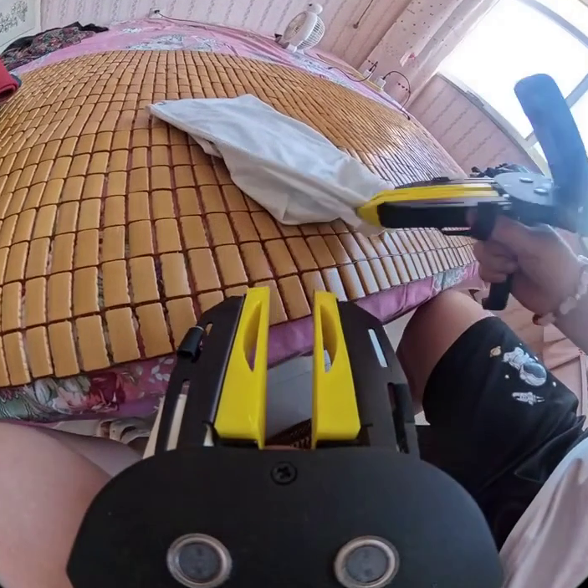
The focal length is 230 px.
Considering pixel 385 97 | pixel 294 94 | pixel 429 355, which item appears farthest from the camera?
pixel 385 97

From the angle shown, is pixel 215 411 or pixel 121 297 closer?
pixel 215 411

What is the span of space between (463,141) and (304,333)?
1847 millimetres

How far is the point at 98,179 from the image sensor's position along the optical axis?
171 millimetres

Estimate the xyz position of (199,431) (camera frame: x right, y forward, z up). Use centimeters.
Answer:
(-2.7, 5.9, -4.0)

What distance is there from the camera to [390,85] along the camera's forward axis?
49.40 inches

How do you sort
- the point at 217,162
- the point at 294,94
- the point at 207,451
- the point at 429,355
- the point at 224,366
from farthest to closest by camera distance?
the point at 294,94
the point at 429,355
the point at 217,162
the point at 224,366
the point at 207,451

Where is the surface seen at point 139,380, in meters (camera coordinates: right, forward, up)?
(-0.118, 0.151, -0.066)

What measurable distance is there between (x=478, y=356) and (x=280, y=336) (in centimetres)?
27.9

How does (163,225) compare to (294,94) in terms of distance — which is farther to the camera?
(294,94)

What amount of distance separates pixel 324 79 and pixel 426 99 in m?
1.241

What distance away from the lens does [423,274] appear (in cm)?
31.1

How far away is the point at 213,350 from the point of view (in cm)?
8.3

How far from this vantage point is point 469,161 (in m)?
1.178

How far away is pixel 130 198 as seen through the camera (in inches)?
7.01

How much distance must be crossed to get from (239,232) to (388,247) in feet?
0.643

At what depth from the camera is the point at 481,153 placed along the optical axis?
3.574ft

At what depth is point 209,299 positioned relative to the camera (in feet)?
0.577

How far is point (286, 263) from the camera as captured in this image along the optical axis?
0.218 meters

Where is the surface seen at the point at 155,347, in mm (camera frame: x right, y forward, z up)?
(-98, 148, -38)

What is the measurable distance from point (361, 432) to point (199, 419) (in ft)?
0.159

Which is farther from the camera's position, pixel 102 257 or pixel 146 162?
pixel 146 162

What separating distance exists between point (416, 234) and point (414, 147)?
0.533 metres
